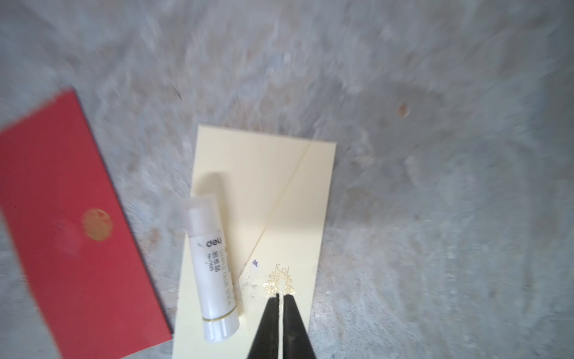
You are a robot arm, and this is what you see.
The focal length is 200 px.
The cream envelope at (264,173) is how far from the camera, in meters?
0.160 m

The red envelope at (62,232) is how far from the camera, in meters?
0.182 m

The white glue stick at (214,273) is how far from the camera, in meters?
0.156 m

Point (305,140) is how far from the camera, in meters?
0.158 m

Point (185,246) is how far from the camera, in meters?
0.171 m

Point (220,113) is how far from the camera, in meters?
0.164 m

